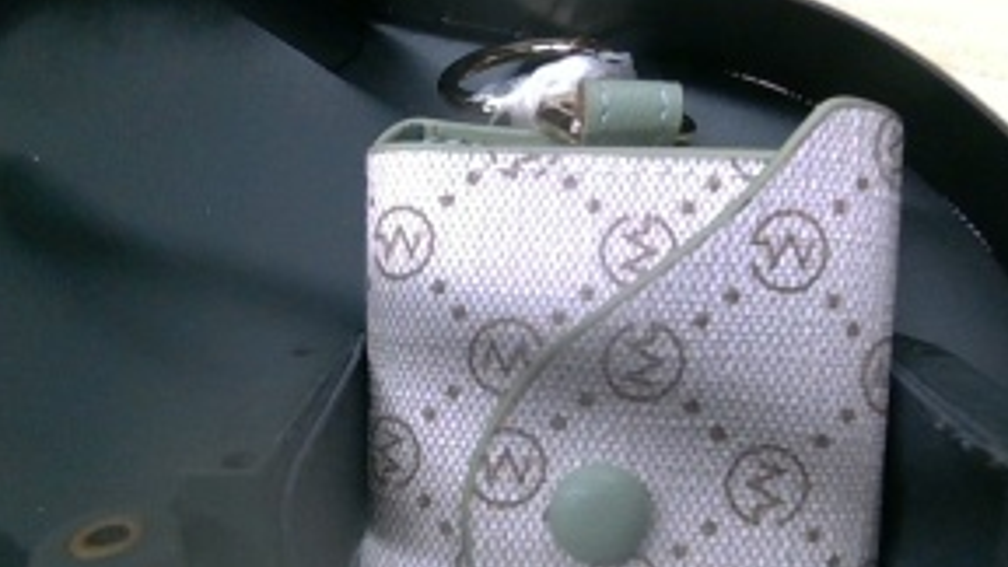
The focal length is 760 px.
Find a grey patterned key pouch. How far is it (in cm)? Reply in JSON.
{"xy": [635, 292], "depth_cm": 8.0}
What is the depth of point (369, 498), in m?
0.09
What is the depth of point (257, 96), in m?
0.15
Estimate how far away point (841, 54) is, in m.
0.09
